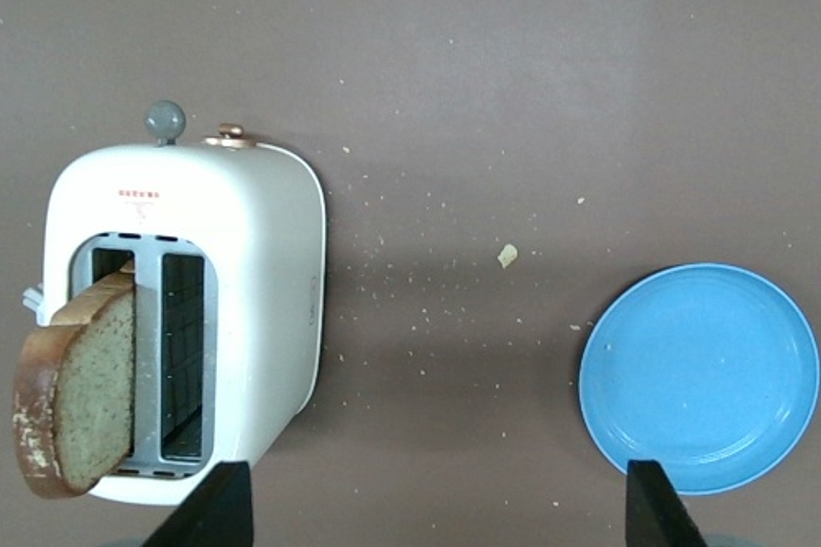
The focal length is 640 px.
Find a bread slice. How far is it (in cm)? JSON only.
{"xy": [73, 386], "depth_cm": 32.2}
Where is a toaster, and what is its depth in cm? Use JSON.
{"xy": [219, 219], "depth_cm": 36.5}
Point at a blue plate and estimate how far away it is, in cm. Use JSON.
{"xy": [700, 365], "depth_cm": 53.5}
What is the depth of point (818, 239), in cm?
52.7
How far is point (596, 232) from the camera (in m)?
0.527
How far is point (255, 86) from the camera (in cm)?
51.2
